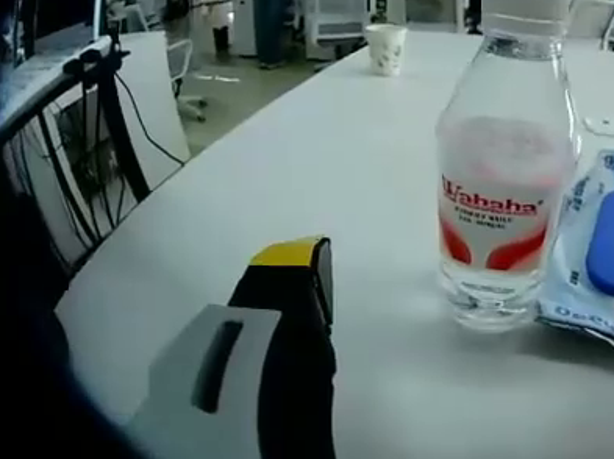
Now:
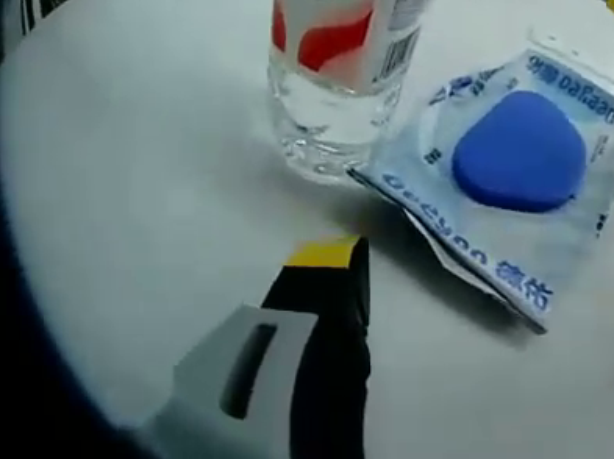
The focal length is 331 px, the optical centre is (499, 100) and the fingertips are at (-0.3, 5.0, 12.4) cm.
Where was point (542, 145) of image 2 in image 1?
out of view
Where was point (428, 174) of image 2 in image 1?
[578, 292]
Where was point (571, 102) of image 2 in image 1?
out of view
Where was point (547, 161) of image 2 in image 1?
out of view
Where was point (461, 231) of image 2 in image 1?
out of view
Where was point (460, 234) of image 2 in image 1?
out of view
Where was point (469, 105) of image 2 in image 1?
[578, 221]
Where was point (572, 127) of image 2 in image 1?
out of view
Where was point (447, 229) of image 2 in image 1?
[612, 327]
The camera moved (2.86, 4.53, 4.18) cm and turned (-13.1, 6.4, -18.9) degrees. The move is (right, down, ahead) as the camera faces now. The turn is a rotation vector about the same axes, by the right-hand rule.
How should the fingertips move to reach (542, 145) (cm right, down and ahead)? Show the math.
In image 1: out of view, so can't triangulate
Estimated depth ≈ 20.8 cm
Right of the camera = (x − centre x) × depth ÷ focal length = (542 − 499) × 20.8 ÷ 331 = 2.7 cm
Down from the camera = (y − centre y) × depth ÷ focal length = (145 − 100) × 20.8 ÷ 331 = 2.8 cm
From the fingertips = (right, down, depth) − fingertips = (2.7, 2.8, 20.8) − (-0.3, 5.0, 12.4) = (3.0, -2.2, 8.4) cm
Is that point where the fingertips would close? no
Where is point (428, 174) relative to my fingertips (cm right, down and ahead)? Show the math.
In image 1: (578, 292)
Lens distortion: large, but it has little effect on this depth
Without the rotation = (578, 292) rotated by (13.1, -6.4, 18.9) degrees = (487, 208)
Disparity in x = 487 − 428 = 59 px
Pixels from centre = 487 − 499 = -12 px
Depth = (focal length × move right − pixels from centre × move ahead) ÷ disparity = (331 × 2.86 − (-12) × 4.18) ÷ 59 = (946.66 − (-50.16)) ÷ 59 = 996.82 ÷ 59 = 16.9 cm
Right of the camera = (x − centre x) × depth ÷ focal length = (428 − 499) × 16.9 ÷ 331 = -3.6 cm
Down from the camera = (y − centre y) × depth ÷ focal length = (174 − 100) × 16.9 ÷ 331 = 3.8 cm
From the fingertips = (right, down, depth) − fingertips = (-3.6, 3.8, 16.9) − (-0.3, 5.0, 12.4) = (-3.3, -1.2, 4.5) cm
Is that point where the fingertips would close? no
